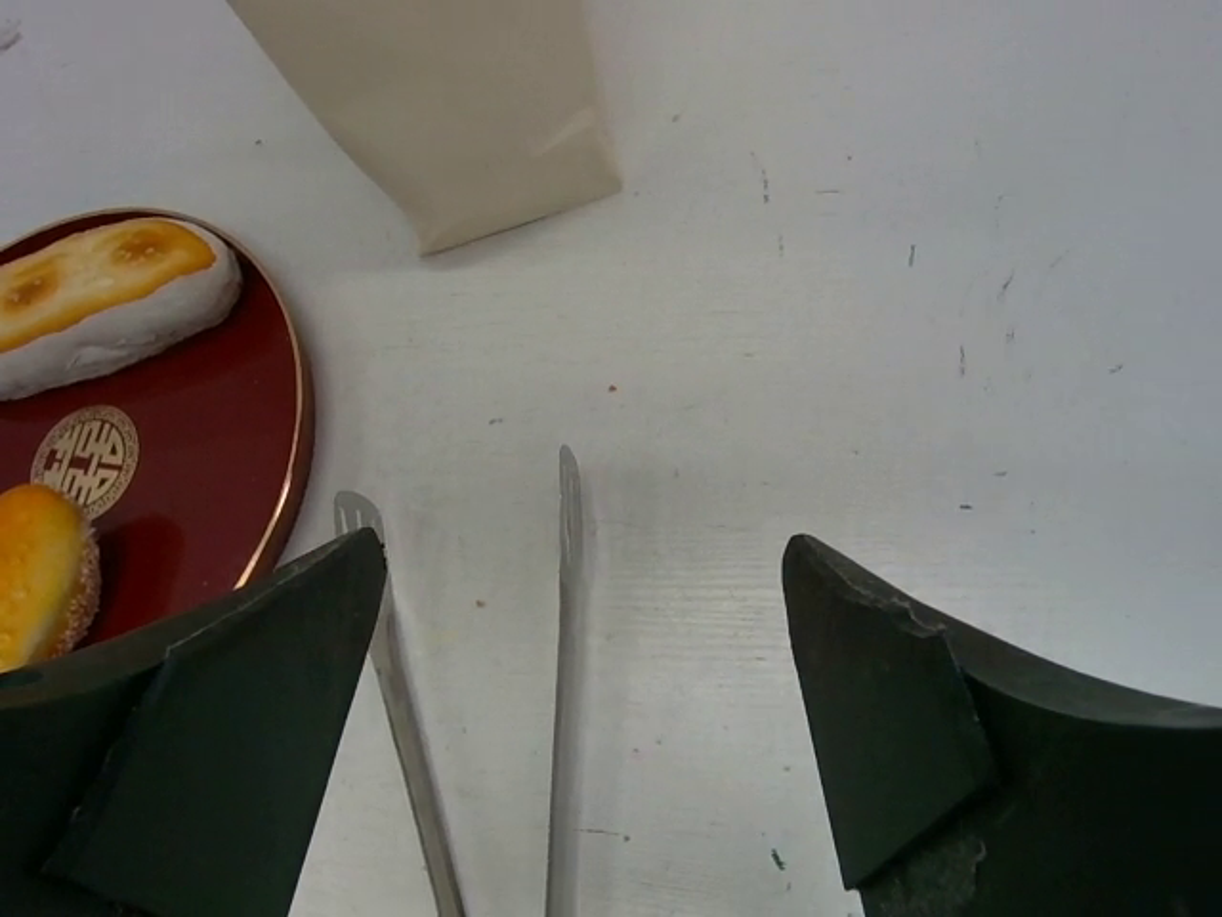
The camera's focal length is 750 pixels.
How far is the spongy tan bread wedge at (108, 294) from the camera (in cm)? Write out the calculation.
Physical span ~ 7.5 cm
Edge pixels: (90, 229), (128, 363)
Span in the image = sqrt((128 - 90)**2 + (363 - 229)**2) = 139 px
Distance from the camera = focal length * physical span / span in the image = 750 * 7.5 / 139 = 40.5 cm
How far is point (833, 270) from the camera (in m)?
0.367
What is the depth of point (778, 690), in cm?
31.6
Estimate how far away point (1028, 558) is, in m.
0.311
